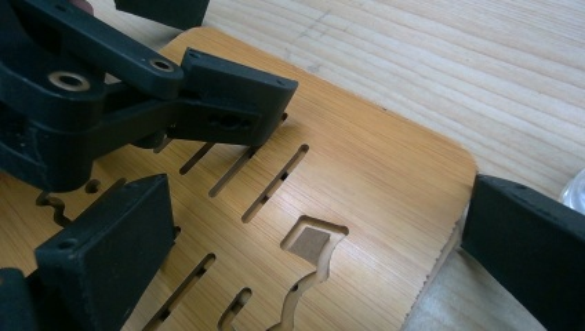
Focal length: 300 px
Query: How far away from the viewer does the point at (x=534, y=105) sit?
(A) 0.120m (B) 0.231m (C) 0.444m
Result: (A) 0.120m
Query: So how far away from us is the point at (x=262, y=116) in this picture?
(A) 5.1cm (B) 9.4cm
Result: (B) 9.4cm
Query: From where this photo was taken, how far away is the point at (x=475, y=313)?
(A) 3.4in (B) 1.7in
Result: (A) 3.4in
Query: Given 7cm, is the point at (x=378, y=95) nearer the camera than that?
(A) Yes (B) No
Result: (B) No
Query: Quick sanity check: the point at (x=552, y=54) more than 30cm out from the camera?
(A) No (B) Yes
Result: (A) No
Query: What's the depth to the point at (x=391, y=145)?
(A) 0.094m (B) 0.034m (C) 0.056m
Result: (A) 0.094m
